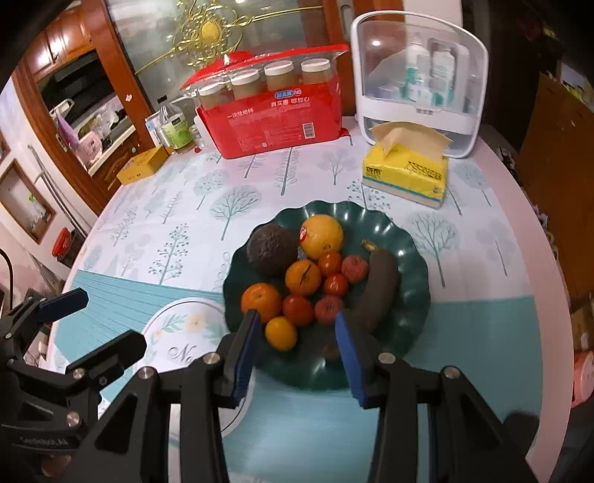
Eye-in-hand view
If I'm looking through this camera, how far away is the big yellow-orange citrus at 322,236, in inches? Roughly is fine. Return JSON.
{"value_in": 10}
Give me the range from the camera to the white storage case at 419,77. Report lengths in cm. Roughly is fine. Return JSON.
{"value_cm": 29}
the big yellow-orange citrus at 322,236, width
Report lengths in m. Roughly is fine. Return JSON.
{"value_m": 0.05}
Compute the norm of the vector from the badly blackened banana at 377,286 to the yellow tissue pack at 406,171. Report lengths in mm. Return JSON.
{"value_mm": 178}
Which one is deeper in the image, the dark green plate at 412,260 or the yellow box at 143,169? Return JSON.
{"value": "yellow box"}
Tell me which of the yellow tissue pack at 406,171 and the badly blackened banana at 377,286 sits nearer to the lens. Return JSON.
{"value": "badly blackened banana"}
